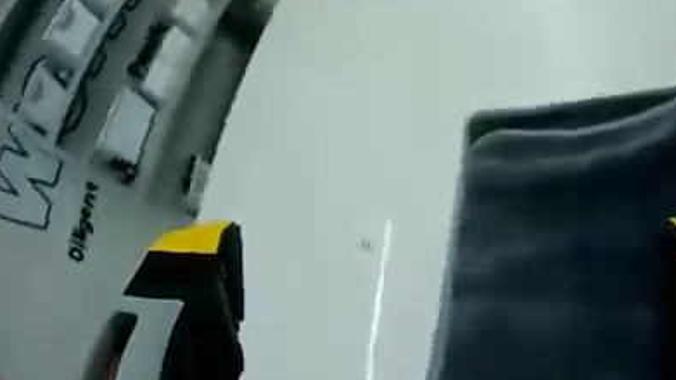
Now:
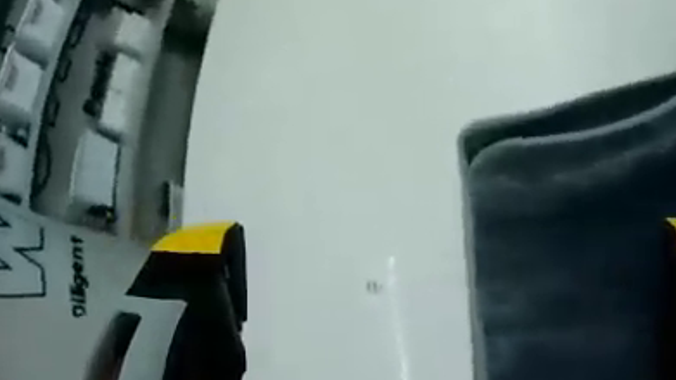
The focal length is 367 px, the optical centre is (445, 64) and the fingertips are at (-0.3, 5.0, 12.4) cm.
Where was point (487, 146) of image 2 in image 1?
[486, 133]
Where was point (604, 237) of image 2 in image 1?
[569, 223]
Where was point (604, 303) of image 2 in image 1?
[562, 285]
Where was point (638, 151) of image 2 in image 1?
[608, 151]
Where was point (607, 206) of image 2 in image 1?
[575, 195]
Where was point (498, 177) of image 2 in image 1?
[490, 160]
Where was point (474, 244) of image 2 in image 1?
[461, 215]
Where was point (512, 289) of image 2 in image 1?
[485, 260]
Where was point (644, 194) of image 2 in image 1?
[610, 190]
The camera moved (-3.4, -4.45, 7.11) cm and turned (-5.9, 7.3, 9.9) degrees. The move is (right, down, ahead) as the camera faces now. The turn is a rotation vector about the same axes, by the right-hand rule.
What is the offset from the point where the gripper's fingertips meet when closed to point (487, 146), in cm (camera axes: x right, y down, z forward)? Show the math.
In image 1: (486, 133)
Lens distortion: small
With the camera's turn undone = (486, 133) rotated by (5.9, -7.3, -9.9) degrees = (447, 90)
Parallax in y = 90 - 146 = -56 px
Pixels from centre = 90 - 64 = 26 px
Depth = (focal length * move down - pixels from centre * move ahead) / parallax = (367 * (-4.45) - 26 * 7.11) / (-56) = (-1633.15 - 184.86) / (-56) = -1818.01 / (-56) = 32.5 cm
Right of the camera ≈ 3.9 cm
Down from the camera ≈ 7.4 cm
Offset = (right, down, depth) - fingertips = (3.9, 7.4, 32.5) - (-0.3, 5.0, 12.4) = (4.2, 2.4, 20.1) cm
If I closed now, would that point be between the fingertips? no
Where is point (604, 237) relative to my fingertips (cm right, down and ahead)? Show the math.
In image 1: (569, 223)
Lens distortion: too large to triangulate
Depth by eye ≈ 24.5 cm
Right of the camera ≈ 12.5 cm
Down from the camera ≈ 13.6 cm
Offset = (right, down, depth) - fingertips = (12.5, 13.6, 24.5) - (-0.3, 5.0, 12.4) = (12.8, 8.6, 12.1) cm
If I closed now, would that point be between the fingertips? no
